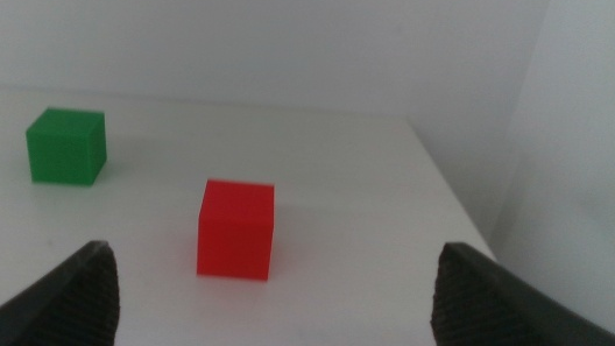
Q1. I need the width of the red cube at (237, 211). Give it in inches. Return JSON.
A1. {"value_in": 1.9}

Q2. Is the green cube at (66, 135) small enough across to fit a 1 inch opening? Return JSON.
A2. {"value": false}

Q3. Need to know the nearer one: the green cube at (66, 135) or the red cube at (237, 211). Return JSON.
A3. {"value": "red cube"}

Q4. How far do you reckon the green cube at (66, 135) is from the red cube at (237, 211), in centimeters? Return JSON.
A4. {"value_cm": 17.5}

